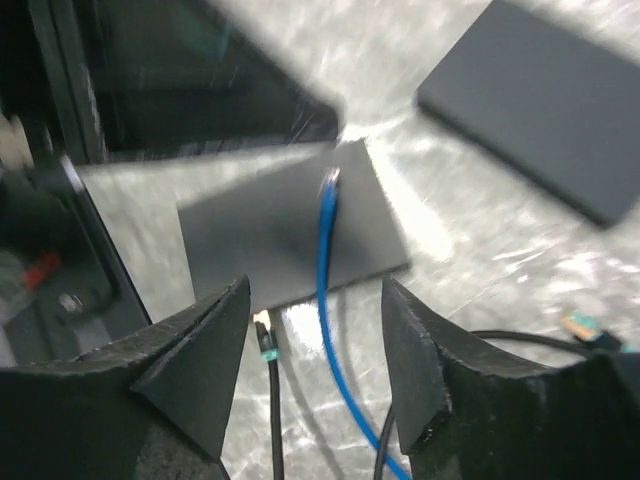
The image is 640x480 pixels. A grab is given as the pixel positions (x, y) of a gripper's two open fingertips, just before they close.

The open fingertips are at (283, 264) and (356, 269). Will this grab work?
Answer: No

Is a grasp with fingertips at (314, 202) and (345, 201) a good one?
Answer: Yes

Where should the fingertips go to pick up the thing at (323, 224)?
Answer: [[311, 211], [344, 216]]

